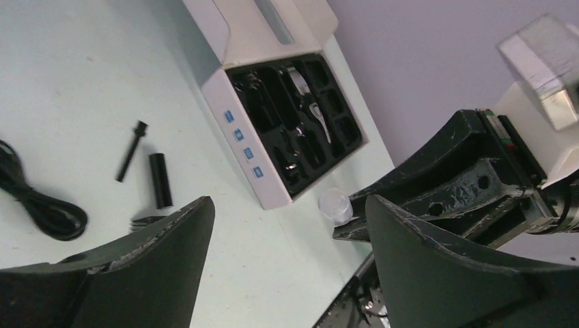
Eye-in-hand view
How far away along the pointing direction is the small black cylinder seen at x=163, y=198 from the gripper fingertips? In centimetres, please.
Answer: 10.5
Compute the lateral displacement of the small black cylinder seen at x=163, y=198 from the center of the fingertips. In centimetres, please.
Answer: left: 14.5
